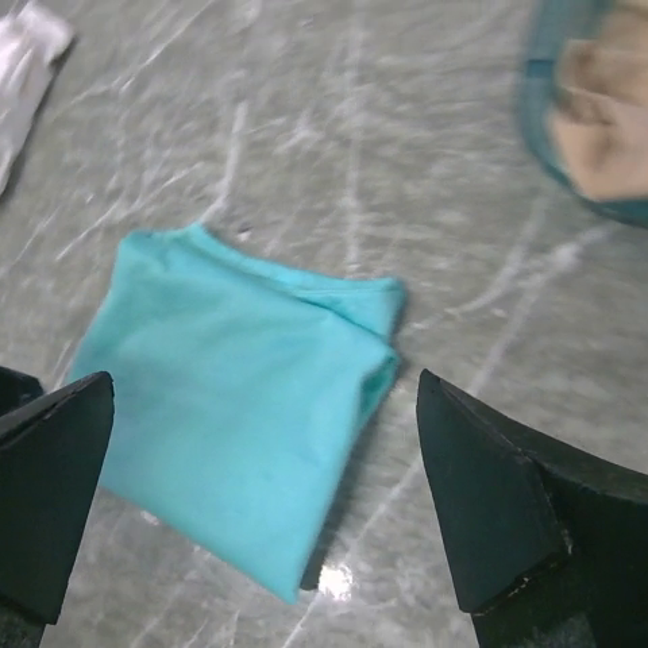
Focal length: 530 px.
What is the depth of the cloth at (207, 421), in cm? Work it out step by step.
Real span ≈ 20.0 cm
Opposite edges: (164, 519), (277, 265)
Span in the image = √((277 − 164)² + (519 − 265)²) = 278 px
Depth = focal length × real span / span in the image = 530 × 20.0 / 278 = 38.1 cm
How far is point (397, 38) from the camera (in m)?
0.42
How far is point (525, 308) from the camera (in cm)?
34.1
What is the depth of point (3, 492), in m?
0.09
